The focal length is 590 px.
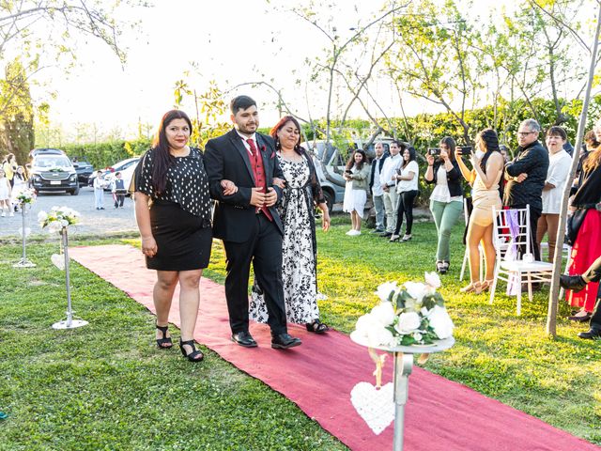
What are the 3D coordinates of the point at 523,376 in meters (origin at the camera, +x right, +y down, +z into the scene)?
(1.63, 1.10, 4.29)

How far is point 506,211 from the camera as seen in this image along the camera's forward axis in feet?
21.6

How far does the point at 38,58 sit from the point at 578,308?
9290mm

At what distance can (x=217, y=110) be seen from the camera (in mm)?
9609

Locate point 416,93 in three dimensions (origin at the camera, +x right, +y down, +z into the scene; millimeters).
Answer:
(2607, -2966, 13211)

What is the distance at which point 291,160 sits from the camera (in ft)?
17.0

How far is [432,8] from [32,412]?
10.9m

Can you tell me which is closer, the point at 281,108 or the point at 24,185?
the point at 281,108

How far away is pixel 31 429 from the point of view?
135 inches

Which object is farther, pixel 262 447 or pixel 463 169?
pixel 463 169

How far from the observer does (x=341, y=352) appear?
4.76 m

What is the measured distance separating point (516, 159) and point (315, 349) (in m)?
3.69

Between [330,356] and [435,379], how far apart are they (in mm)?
861

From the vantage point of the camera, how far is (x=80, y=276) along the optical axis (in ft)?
26.2

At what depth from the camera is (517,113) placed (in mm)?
13391

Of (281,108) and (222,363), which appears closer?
(222,363)

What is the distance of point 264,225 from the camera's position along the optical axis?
15.8 ft

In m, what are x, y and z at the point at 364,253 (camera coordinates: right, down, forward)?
(1.08, 0.46, 9.86)

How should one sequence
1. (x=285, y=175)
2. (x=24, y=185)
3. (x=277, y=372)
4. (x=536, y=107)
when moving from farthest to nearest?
(x=24, y=185)
(x=536, y=107)
(x=285, y=175)
(x=277, y=372)

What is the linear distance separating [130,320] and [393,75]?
9.37 metres

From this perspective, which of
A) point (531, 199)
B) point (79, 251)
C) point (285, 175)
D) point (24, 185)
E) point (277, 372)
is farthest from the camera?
point (24, 185)

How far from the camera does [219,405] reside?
3.76 m

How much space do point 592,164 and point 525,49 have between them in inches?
287
